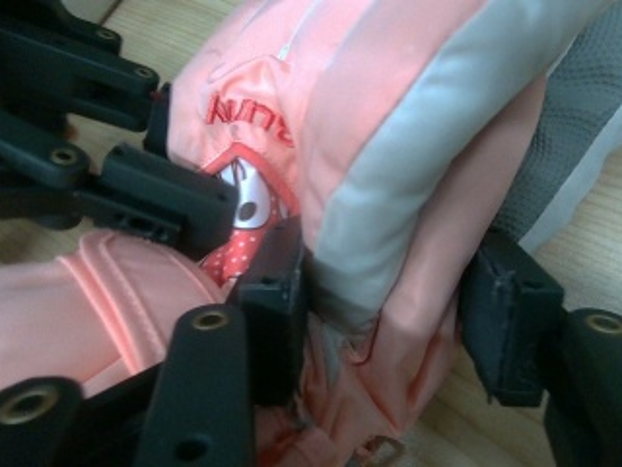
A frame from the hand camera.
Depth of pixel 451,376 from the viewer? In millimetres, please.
117
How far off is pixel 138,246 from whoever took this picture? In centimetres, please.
9.5
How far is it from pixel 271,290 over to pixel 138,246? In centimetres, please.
4.1
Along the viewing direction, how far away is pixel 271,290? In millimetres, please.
69
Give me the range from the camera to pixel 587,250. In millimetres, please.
115
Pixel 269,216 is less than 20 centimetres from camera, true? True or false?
true
